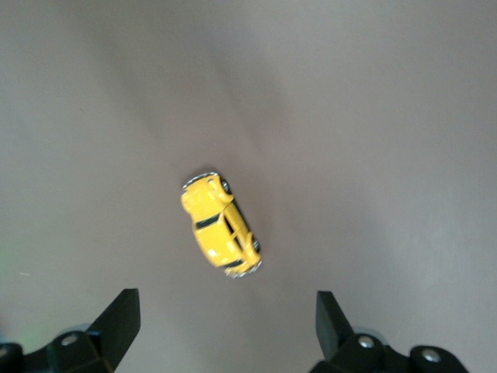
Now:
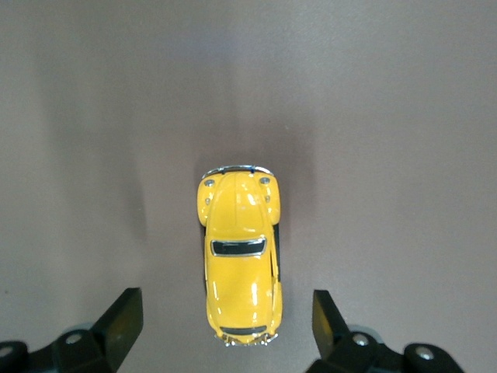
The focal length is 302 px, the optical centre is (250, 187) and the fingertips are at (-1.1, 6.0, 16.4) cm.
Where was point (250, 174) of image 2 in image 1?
[203, 179]
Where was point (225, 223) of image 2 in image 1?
[196, 212]
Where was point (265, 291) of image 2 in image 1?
[228, 241]
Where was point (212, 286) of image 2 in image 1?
[201, 244]
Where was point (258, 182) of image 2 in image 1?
[207, 182]
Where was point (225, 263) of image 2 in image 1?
[203, 231]
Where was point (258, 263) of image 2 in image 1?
[218, 226]
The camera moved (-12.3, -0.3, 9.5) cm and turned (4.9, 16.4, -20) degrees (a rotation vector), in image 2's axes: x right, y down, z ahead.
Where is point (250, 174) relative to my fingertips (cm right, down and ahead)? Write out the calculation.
Match in image 1: (203, 179)
Lens distortion: small
Corrected for the turn = (203, 179) rotated by (-4.9, -16.4, 20) degrees = (111, 172)
Disparity in x = 111 - 250 = -139 px
Pixels from centre = 111 - 250 = -139 px
Depth = (focal length * move right - pixels from centre * move ahead) / disparity = (302 * (-12.3) - (-139) * 9.5) / (-139) = (-3714.6 - (-1320.5)) / (-139) = -2394.1 / (-139) = 17.2 cm
Right of the camera = (x - centre x) * depth / focal length = (250 - 250) * 17.2 / 302 = 0.0 cm
Down from the camera = (y - centre y) * depth / focal length = (174 - 187) * 17.2 / 302 = -0.7 cm
From the fingertips = (right, down, depth) - fingertips = (0.0, -0.7, 17.2) - (-1.1, 6.0, 16.4) = (1.1, -6.7, 0.8) cm
Would the fingertips close on that exact spot? no
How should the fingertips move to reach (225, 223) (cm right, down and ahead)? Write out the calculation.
Match in image 1: (196, 212)
Lens distortion: small
Corrected for the turn = (196, 212) rotated by (-4.9, -16.4, 20) degrees = (89, 203)
Disparity in x = 89 - 225 = -136 px
Pixels from centre = 89 - 250 = -161 px
Depth = (focal length * move right - pixels from centre * move ahead) / disparity = (302 * (-12.3) - (-161) * 9.5) / (-136) = (-3714.6 - (-1529.5)) / (-136) = -2185.1 / (-136) = 16.1 cm
Right of the camera = (x - centre x) * depth / focal length = (225 - 250) * 16.1 / 302 = -1.3 cm
Down from the camera = (y - centre y) * depth / focal length = (223 - 187) * 16.1 / 302 = 1.9 cm
From the fingertips = (right, down, depth) - fingertips = (-1.3, 1.9, 16.1) - (-1.1, 6.0, 16.4) = (-0.2, -4.1, -0.3) cm
Would the fingertips close on that exact spot? no
